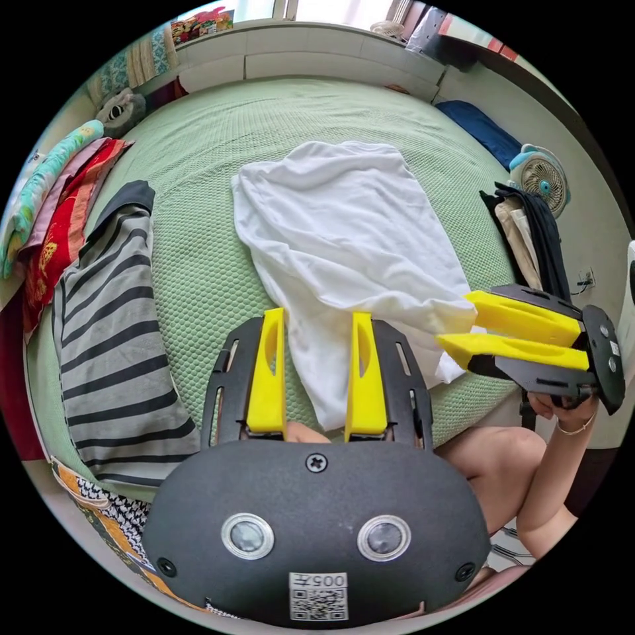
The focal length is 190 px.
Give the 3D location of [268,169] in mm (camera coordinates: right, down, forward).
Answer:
(-78, -234, 224)

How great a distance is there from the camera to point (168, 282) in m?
0.20

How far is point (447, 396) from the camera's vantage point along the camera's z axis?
0.23 m

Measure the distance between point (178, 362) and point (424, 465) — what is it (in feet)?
0.85

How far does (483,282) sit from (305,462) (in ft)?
1.34

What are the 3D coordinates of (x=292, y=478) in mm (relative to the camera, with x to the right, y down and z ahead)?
(-8, 46, 42)

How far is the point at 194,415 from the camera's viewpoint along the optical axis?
186mm

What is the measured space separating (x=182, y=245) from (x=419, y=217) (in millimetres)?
375

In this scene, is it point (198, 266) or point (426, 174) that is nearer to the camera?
point (198, 266)

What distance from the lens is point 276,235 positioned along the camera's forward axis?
0.22 meters

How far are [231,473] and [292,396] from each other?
17.1 cm

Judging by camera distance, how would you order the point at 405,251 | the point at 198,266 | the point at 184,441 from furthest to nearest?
the point at 405,251 > the point at 198,266 > the point at 184,441

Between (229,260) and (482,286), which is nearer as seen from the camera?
(229,260)

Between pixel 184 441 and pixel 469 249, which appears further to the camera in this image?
pixel 469 249

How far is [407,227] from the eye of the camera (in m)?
0.25

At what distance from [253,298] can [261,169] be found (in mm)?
211

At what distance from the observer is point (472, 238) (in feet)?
0.94

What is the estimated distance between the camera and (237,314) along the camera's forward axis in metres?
0.21

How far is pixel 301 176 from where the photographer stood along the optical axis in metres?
0.23

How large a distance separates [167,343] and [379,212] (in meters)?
0.35

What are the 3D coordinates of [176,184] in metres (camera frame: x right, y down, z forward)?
(-0.270, -0.257, 0.228)

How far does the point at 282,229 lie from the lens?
216 mm

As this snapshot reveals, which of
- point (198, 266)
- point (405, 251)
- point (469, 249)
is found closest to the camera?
point (198, 266)
